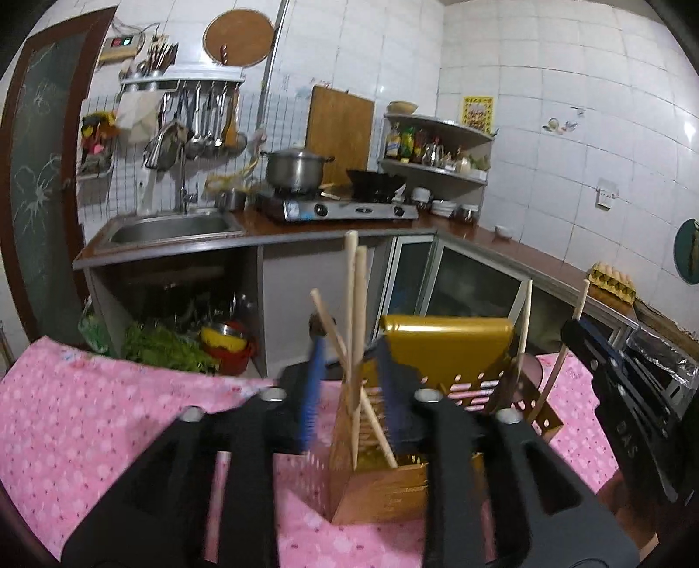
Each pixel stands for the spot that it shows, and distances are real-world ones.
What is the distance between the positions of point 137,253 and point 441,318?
77.2cm

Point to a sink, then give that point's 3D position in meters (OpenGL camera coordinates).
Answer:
[171, 227], at (-0.654, 0.187, -0.826)

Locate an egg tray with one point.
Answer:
(612,279)

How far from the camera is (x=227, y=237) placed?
2.457ft

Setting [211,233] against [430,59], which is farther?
[430,59]

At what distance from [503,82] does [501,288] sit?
1441 mm

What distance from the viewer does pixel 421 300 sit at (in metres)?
1.460

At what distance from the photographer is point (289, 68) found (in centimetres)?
106.5

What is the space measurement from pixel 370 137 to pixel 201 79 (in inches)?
41.33

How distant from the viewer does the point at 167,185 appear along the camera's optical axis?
98.7 cm

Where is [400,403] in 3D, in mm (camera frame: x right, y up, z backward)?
(15, -37, -74)

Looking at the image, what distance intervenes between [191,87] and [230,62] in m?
0.241

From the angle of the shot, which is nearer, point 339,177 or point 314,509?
point 314,509

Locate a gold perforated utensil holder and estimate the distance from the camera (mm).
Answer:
[380, 485], 111 mm

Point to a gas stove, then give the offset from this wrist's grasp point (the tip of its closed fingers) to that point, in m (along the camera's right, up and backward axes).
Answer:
(336, 209), offset (-0.047, 0.298, -0.882)

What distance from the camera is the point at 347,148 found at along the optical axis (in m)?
1.458

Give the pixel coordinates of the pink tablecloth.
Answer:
[88,414]

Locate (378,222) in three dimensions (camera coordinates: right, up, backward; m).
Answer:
(0.132, 0.247, -1.167)

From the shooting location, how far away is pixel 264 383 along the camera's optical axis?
301 millimetres

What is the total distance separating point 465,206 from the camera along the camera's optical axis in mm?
1621

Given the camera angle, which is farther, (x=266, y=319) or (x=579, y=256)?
(x=579, y=256)

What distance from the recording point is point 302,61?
1.080 meters

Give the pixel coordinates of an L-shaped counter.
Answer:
[502,240]
